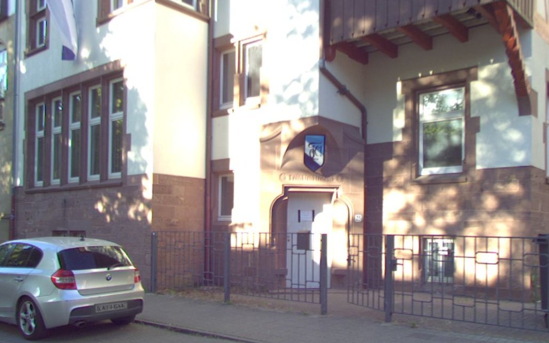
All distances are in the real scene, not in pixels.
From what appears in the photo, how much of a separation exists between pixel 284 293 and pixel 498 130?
5198mm

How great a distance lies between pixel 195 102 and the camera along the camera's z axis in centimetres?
1282

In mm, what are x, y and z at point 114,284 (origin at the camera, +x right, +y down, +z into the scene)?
(-2313, 1595, 7607)

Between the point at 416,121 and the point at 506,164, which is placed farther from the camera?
the point at 416,121

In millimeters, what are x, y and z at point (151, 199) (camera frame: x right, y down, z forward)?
(-2698, 600, 11688)

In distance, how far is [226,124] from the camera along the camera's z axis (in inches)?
499

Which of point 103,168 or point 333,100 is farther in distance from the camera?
point 103,168

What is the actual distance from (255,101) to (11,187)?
28.0ft

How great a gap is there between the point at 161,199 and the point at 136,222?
2.49ft

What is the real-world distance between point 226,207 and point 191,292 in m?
2.87

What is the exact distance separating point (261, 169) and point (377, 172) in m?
2.67

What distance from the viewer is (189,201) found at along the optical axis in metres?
12.5

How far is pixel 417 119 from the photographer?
11683mm

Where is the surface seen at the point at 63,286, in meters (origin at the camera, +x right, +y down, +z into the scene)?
(-2.88, 1.53, 7.16)

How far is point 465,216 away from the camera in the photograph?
1070 centimetres

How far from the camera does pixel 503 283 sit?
1008 cm

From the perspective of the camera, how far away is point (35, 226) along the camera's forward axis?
14886mm

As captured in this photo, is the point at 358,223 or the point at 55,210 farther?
the point at 55,210

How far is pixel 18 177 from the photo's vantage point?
1579 centimetres

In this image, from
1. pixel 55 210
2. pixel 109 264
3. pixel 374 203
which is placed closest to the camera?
pixel 109 264

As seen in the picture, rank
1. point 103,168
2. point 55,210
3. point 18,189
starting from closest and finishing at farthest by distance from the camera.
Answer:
point 103,168 → point 55,210 → point 18,189

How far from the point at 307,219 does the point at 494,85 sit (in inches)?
181

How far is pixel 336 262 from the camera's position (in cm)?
1171
